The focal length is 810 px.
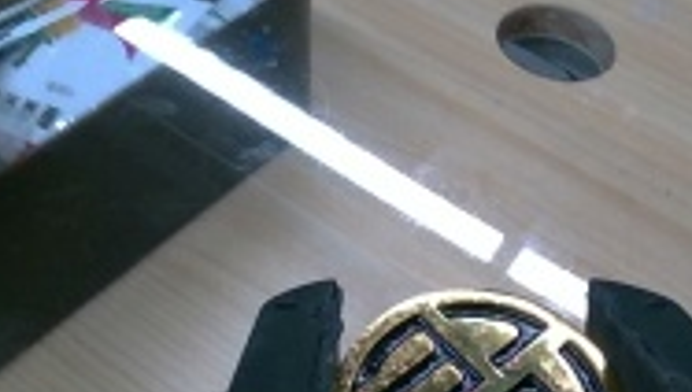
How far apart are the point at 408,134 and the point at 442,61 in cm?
4.5

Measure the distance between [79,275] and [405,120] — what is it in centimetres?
13.0

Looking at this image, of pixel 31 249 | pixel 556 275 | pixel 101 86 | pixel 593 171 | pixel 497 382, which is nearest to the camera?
pixel 497 382

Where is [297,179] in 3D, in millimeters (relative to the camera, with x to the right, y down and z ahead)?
(-16, -5, 281)

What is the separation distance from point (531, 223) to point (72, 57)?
15.4 centimetres

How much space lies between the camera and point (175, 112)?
0.773 feet

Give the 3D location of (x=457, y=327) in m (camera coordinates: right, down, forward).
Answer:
(0.013, 0.015, 0.089)

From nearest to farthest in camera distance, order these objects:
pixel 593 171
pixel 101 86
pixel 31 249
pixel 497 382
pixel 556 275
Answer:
pixel 497 382, pixel 31 249, pixel 101 86, pixel 556 275, pixel 593 171

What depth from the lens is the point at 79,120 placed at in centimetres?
20.6

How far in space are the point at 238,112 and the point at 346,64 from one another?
7.6 centimetres

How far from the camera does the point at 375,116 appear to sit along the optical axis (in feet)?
0.997

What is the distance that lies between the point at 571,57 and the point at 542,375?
0.889ft

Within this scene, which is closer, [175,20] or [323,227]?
[175,20]

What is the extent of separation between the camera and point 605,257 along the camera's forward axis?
0.264 meters

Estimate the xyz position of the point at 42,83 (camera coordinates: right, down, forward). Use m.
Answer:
(-0.088, -0.032, 0.245)

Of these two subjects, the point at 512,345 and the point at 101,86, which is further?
the point at 101,86

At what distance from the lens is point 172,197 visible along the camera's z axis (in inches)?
9.92

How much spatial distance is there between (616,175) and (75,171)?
184mm

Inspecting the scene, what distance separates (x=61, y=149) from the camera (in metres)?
0.206

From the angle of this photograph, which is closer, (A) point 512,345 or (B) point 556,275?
(A) point 512,345

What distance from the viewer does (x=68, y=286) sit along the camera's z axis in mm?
234

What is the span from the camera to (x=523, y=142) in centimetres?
29.9

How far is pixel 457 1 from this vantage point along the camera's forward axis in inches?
13.91
